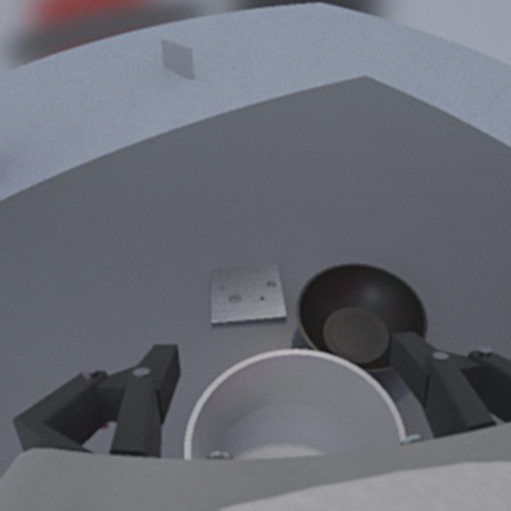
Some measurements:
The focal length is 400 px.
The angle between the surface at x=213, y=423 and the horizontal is 88 degrees.
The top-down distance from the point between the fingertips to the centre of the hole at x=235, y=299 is 191 millimetres.
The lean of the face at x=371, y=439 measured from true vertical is 4 degrees.
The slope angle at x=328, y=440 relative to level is 0 degrees.
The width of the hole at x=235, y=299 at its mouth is 13 millimetres.
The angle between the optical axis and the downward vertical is 45 degrees.
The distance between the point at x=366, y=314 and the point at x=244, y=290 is 129 millimetres.
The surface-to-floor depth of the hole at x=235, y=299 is 5 millimetres.
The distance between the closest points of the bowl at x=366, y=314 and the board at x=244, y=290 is 22 millimetres.
